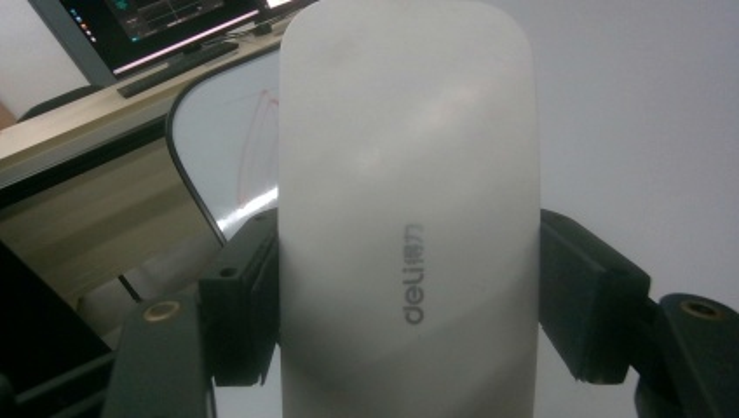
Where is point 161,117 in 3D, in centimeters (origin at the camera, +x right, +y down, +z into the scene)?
(-53.9, -23.7, 97.1)

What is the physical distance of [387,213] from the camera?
0.085m

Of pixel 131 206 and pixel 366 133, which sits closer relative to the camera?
pixel 366 133

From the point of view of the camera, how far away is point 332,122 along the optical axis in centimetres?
8.8

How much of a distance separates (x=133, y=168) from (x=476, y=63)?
1365mm

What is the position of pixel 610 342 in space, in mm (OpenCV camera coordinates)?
(46, 25, 71)

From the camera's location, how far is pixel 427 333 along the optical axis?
85mm

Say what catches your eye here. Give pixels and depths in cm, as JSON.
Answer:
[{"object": "monitor", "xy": [157, 30], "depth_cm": 150.6}]

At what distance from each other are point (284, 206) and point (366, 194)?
0.062 feet

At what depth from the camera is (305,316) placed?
0.285ft

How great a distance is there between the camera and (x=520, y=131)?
3.50 inches

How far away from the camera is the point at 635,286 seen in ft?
0.224

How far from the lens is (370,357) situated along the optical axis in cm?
8.6

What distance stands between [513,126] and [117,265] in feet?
5.078

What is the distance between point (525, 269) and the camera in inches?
3.46

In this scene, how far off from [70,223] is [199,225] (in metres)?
0.379

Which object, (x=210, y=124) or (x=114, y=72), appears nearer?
(x=210, y=124)

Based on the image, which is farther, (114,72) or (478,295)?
(114,72)
